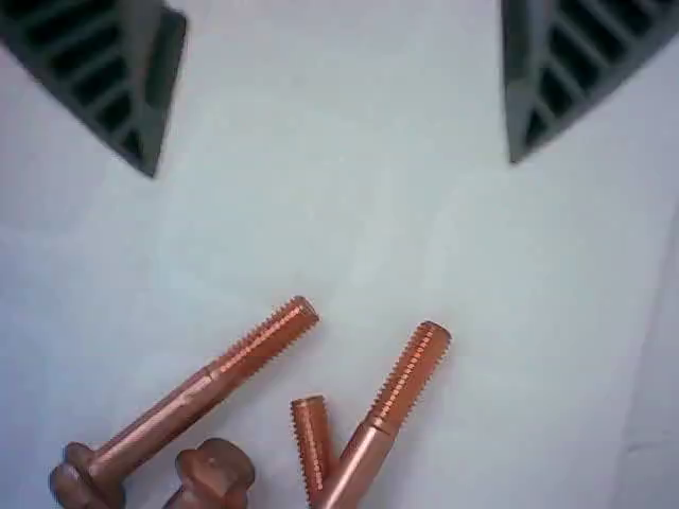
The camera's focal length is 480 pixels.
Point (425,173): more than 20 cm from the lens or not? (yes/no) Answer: Yes
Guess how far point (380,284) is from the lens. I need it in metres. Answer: 0.259 m
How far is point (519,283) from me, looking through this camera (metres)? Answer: 0.259 m
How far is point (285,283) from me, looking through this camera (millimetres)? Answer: 260 mm
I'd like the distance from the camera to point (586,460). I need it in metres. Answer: 0.253 m
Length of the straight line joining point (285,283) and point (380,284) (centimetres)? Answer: 5.1 cm
